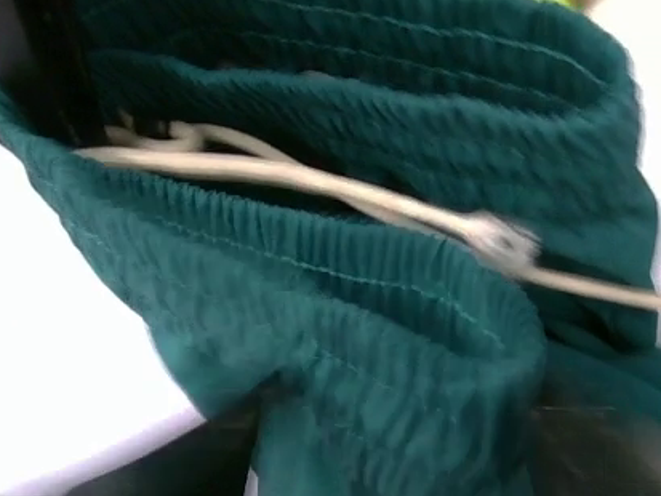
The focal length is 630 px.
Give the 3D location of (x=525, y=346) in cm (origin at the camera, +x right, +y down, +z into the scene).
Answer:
(3.9, 2.0, 12.2)

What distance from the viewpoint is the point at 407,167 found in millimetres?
174

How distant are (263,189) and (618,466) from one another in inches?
4.92

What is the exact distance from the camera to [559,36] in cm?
15.0

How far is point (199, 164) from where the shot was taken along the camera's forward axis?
0.563ft

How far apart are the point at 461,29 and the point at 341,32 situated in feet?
0.111

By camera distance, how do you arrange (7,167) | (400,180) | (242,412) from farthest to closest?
(7,167) → (400,180) → (242,412)

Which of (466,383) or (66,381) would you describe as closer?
(466,383)

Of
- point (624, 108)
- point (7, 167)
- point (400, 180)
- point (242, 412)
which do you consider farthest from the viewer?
point (7, 167)

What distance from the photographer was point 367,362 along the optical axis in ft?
0.420

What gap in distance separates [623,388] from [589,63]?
0.378 feet

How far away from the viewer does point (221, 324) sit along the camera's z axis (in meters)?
0.148

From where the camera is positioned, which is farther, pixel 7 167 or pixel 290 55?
pixel 7 167

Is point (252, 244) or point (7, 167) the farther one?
point (7, 167)

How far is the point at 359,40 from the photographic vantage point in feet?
0.582

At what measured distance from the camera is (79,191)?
0.494ft

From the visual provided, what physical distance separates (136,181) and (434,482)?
0.099 meters

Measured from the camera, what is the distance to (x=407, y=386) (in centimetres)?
12.3

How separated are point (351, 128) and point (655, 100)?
1.022 ft

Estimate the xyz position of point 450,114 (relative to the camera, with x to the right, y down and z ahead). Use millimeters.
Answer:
(30, -33, 155)

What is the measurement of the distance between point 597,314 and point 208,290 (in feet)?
0.444

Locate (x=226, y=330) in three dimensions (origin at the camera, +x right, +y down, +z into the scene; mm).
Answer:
(-24, 19, 148)

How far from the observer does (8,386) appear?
0.732 meters
